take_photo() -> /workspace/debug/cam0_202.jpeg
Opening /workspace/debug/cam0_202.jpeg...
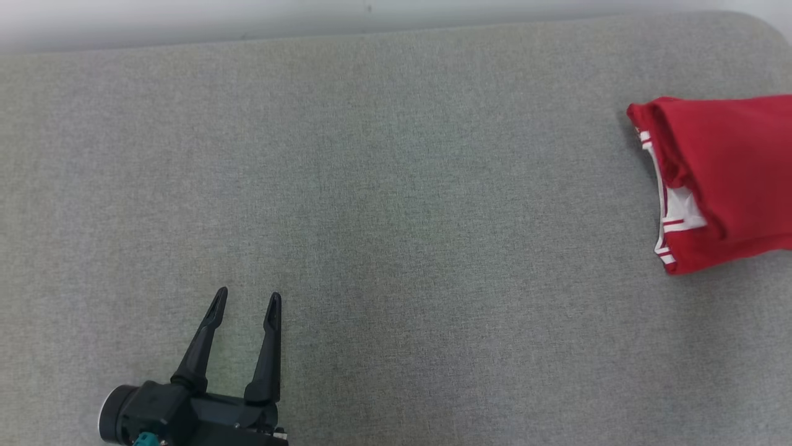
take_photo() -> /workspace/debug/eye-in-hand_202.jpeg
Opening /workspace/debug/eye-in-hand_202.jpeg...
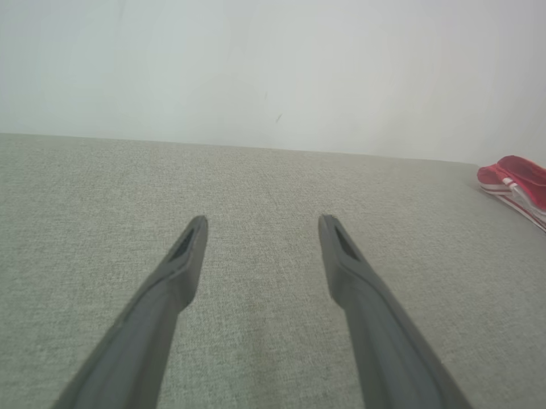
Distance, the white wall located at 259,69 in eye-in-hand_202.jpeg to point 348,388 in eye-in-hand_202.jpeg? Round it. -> 48 centimeters
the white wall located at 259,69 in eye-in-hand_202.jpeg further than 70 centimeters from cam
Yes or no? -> No
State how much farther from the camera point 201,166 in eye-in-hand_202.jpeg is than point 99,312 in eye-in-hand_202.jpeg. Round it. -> 15 centimeters
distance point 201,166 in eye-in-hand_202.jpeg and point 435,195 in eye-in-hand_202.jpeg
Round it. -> 28 centimeters
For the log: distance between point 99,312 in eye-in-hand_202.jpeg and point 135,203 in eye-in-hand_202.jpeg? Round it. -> 9 centimeters
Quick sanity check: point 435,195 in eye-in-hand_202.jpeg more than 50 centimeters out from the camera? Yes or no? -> No
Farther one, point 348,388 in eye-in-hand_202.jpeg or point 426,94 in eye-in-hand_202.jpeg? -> Point 426,94 in eye-in-hand_202.jpeg
